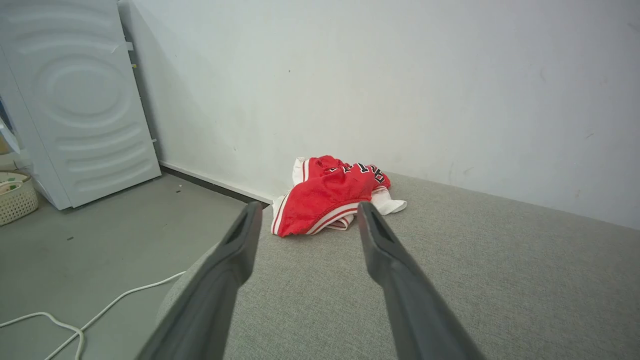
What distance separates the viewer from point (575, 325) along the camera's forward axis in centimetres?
21.8

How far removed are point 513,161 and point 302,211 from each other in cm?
52.8

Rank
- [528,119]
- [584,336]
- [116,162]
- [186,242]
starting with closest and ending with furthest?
1. [584,336]
2. [528,119]
3. [186,242]
4. [116,162]

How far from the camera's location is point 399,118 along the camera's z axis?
0.67 meters

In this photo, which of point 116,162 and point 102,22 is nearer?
point 102,22

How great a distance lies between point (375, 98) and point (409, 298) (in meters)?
0.68

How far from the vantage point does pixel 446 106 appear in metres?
0.60

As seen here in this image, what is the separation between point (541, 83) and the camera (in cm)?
48.5

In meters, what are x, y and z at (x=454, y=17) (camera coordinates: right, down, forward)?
(0.294, -0.340, 0.521)

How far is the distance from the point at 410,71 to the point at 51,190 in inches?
57.73

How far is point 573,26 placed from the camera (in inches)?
16.86

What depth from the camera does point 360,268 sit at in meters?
0.30

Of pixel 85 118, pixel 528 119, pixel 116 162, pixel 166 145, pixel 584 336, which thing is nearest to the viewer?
pixel 584 336

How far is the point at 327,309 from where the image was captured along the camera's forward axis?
0.859 ft

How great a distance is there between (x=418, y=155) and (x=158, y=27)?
3.910ft

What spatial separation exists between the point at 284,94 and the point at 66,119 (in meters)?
0.97

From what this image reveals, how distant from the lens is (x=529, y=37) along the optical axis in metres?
0.47

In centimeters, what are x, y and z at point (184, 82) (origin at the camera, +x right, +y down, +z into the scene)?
(-59.9, -40.8, 109.4)

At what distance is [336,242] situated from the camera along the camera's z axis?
0.34 m

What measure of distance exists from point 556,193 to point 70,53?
5.601ft

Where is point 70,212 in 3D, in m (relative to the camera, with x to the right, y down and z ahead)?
(-1.152, 0.180, 1.102)

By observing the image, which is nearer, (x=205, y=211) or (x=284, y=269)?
(x=284, y=269)

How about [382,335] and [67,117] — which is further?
[67,117]
